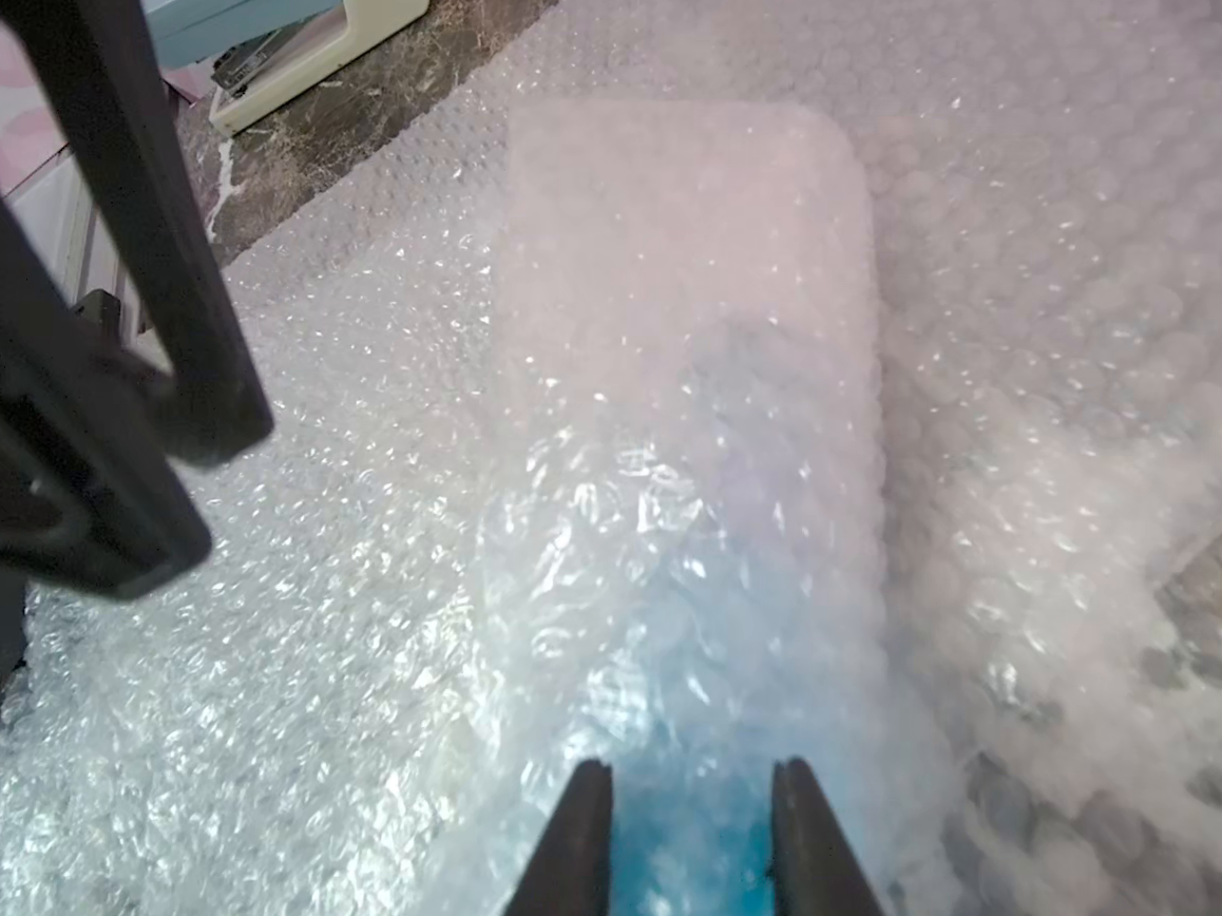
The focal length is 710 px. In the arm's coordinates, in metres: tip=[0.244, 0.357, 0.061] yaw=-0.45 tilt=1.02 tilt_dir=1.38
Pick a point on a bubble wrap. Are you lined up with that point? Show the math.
Bubble wrap: at (1218, 89)
Going straight down, the gripper lands at: (711, 802)
Gap right in the picture: about 0.115 m
Gap up in the picture: about 0.144 m
Picture right, in the arm's axes = (cos(yaw), sin(yaw)) = (cos(-0.45), sin(-0.45)) = (0.900, -0.435)
Picture up, in the arm's axes = (-sin(yaw), cos(yaw)) = (0.435, 0.900)
Move = gap right * picture right + gap up * picture up = 0.115 * (0.900, -0.435) + 0.144 * (0.435, 0.900) = (0.166, 0.080) m
Goal = tip + move = (0.244, 0.357) + (0.166, 0.080) = (0.410, 0.437) m
Length of the move = sqrt(0.166^2 + 0.080^2) = 0.184 m
Lined up (within 0.02 m)? 0.184 >= 0.02, so no
